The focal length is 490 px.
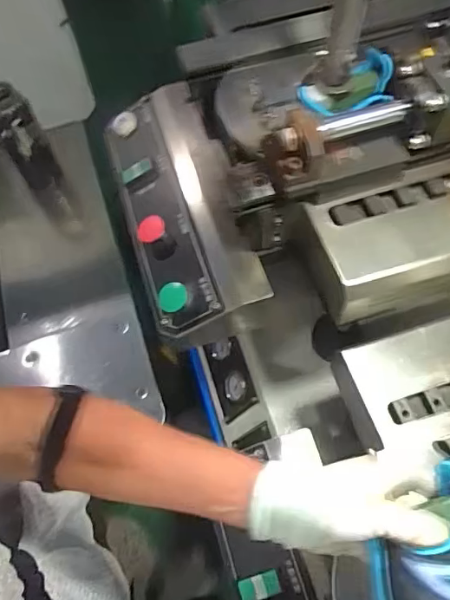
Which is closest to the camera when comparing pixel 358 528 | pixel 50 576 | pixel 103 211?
pixel 358 528

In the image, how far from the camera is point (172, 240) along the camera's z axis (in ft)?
2.225

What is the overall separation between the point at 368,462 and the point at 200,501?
0.139 metres

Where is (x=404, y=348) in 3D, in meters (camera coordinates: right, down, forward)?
(0.217, 0.059, 0.595)

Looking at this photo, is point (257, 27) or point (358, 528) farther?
point (257, 27)

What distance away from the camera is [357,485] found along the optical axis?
14.94 inches

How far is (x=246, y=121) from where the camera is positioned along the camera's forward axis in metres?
0.610

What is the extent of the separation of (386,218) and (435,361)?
0.184 m

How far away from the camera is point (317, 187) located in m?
0.539

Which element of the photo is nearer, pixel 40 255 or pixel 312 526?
pixel 312 526

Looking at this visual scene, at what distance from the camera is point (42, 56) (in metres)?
1.058

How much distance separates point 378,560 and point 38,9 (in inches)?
42.52

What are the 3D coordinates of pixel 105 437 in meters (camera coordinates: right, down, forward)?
(-0.099, 0.113, 0.406)

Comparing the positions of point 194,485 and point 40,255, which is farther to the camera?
point 40,255

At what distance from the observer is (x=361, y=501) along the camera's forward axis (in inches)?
14.53

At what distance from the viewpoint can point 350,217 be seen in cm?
58.6

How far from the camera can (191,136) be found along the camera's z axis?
75.0 cm

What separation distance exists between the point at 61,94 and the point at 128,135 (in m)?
0.482

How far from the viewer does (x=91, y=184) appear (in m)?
1.142

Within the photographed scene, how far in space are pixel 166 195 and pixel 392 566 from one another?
0.530 m

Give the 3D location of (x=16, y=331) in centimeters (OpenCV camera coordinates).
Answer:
(-37.8, 5.7, 88.6)

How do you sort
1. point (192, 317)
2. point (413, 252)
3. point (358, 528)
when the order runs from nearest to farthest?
1. point (358, 528)
2. point (413, 252)
3. point (192, 317)

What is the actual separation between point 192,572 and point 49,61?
1.460m
